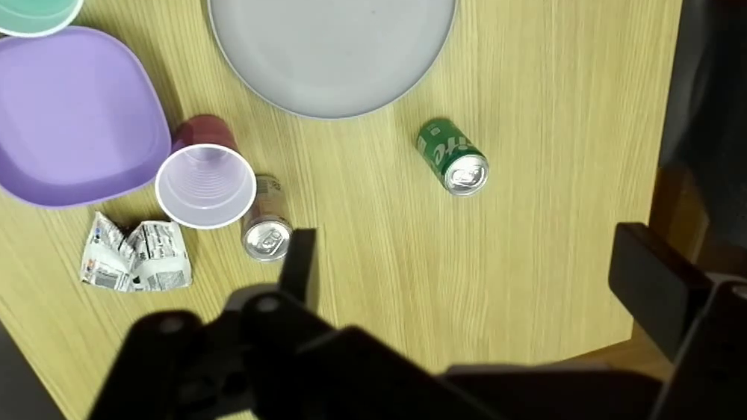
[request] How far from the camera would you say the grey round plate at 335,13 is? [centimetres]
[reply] 58.6 centimetres
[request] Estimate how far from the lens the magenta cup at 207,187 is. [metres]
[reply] 0.590 metres
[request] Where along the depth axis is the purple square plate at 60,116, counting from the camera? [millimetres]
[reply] 567 millimetres
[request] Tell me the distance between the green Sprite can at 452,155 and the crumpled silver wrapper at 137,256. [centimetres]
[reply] 38.1 centimetres
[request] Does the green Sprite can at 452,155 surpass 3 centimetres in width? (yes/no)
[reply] yes
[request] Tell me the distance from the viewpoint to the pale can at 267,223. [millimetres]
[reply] 572 millimetres
